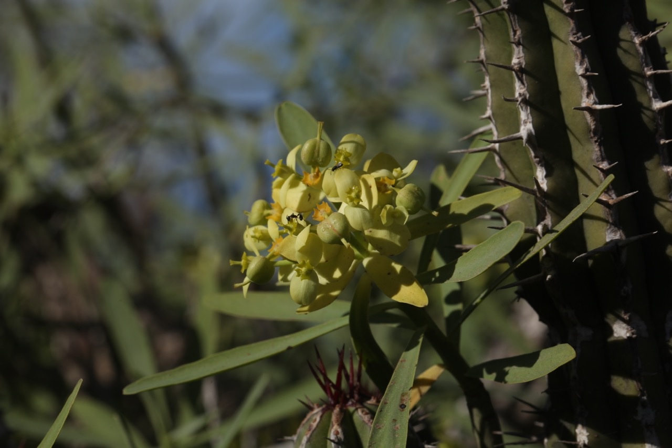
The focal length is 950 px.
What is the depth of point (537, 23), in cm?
25.9
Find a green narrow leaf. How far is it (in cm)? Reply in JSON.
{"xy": [240, 354], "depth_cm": 26.6}
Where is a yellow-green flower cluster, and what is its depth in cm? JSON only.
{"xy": [333, 223], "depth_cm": 24.6}
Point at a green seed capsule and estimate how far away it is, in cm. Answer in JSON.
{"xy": [316, 150], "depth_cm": 26.7}
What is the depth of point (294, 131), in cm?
30.2
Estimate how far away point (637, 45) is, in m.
0.258
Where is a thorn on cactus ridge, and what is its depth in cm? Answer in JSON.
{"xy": [613, 246], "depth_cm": 25.4}
